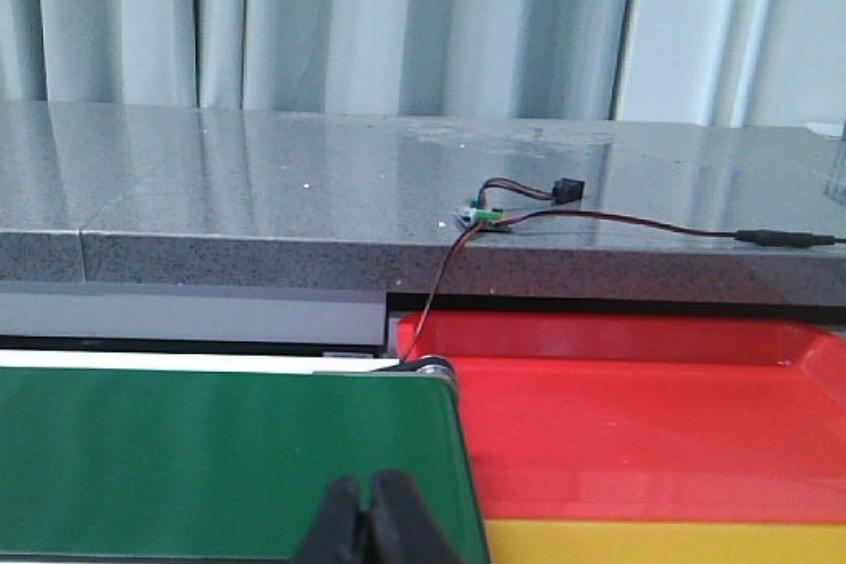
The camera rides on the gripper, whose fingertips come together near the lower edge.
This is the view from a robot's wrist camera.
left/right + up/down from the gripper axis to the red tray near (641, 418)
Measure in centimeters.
Move 18.0 centimeters right and 17.4 centimeters down.
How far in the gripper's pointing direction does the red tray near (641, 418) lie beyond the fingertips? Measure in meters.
Approx. 0.372 meters.
